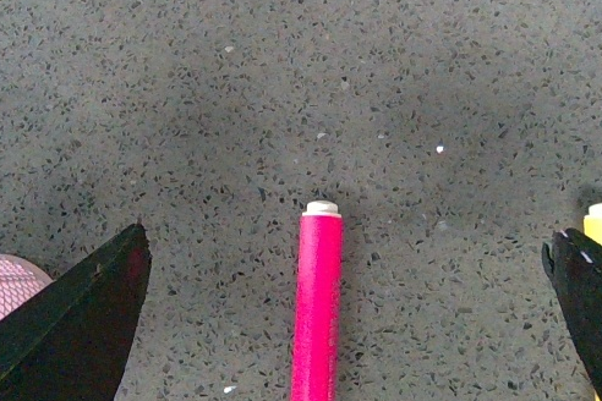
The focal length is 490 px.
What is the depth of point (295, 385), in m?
0.166
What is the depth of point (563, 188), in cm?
18.1
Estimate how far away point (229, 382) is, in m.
0.177
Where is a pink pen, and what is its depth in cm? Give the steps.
Position in the image: (315, 377)
Endpoints: (297, 309), (338, 311)
Span in pixels = √((338 − 297)² + (311 − 309)²) = 41 px
True span ≈ 1.5 cm
Depth = focal length × true span ÷ span in pixels = 490 × 1.5 ÷ 41 = 17.9 cm
